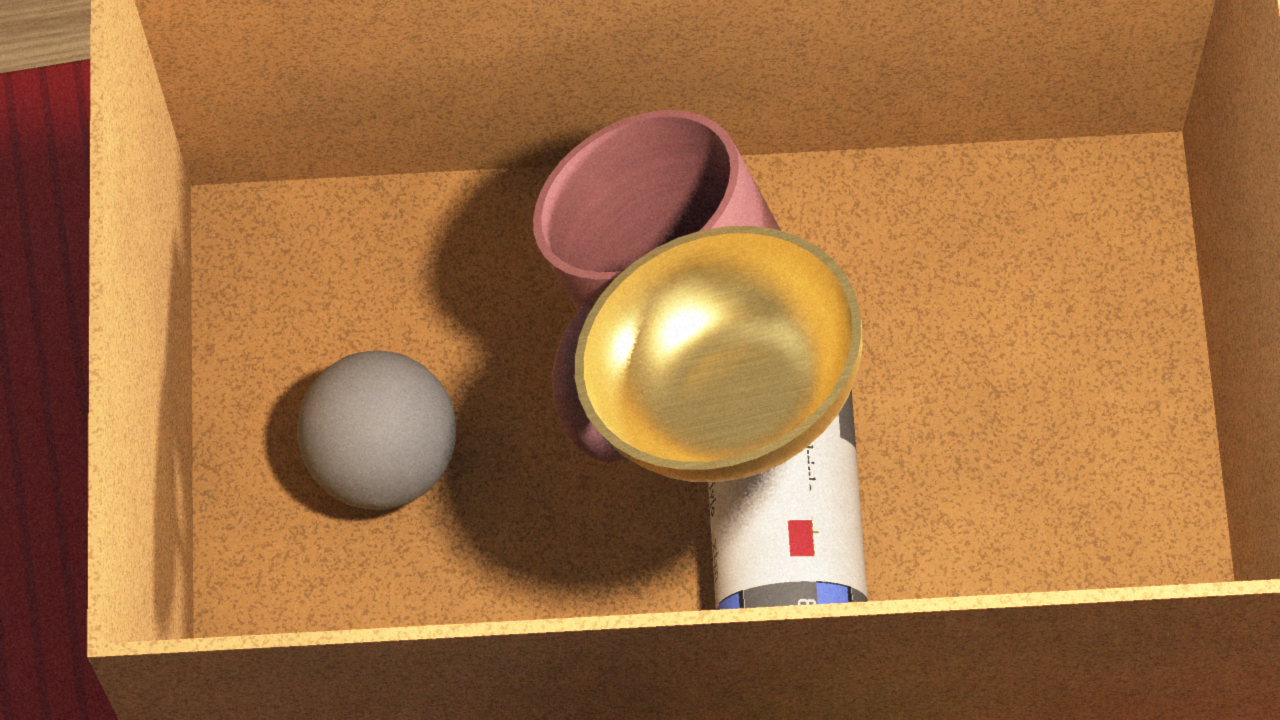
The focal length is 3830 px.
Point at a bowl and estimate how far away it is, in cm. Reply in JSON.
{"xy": [720, 353], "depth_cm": 124.5}
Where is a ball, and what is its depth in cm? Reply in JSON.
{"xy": [376, 430], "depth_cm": 133.5}
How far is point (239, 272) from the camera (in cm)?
141.9
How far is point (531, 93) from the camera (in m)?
1.377
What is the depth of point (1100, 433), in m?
1.388
